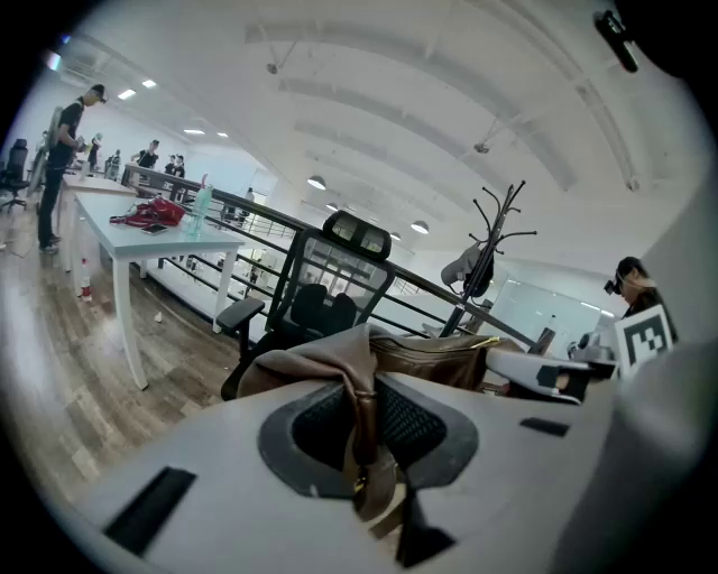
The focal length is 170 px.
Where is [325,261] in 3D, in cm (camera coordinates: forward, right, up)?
(81.5, -17.1, 12.2)

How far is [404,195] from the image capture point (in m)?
4.298

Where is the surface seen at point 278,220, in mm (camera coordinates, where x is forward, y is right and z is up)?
(1042, -558, 452)

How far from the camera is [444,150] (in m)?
2.537

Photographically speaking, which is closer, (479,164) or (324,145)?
(479,164)

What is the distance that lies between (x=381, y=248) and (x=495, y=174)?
3.544m

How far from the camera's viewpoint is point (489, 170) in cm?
240.1

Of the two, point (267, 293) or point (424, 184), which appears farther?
point (424, 184)

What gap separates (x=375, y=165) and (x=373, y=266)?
424.1 centimetres

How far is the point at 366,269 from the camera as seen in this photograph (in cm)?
85.1

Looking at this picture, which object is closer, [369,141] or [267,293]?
[267,293]

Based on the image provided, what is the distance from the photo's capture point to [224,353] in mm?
937

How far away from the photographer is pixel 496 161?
83.89 inches

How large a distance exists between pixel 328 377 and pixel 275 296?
1.235 metres

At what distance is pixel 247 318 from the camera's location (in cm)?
49.4

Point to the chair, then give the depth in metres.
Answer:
[327, 302], 0.818 metres

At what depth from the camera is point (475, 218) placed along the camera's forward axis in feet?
11.646

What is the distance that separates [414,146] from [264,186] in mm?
4568
